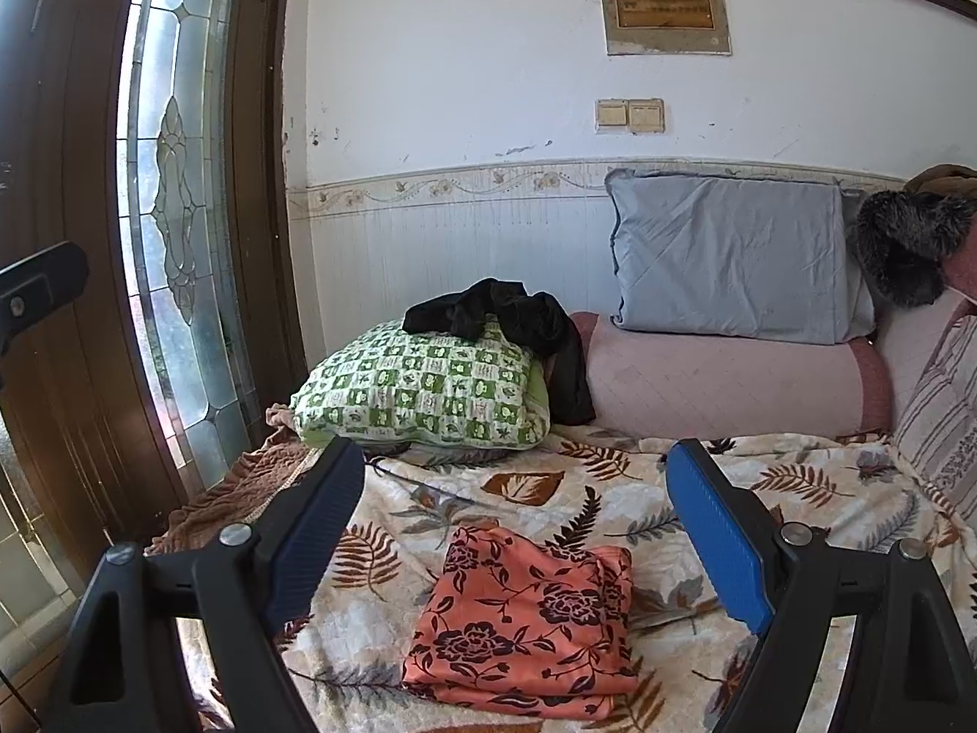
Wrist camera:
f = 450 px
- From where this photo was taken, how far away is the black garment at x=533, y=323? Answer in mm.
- about 951 millimetres
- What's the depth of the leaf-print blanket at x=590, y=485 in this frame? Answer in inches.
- about 29.3 inches
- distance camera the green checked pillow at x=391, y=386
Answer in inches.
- about 32.4 inches
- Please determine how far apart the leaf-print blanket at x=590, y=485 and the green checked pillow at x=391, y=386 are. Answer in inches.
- about 16.1 inches
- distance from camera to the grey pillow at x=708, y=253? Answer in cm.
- about 92.4 centimetres
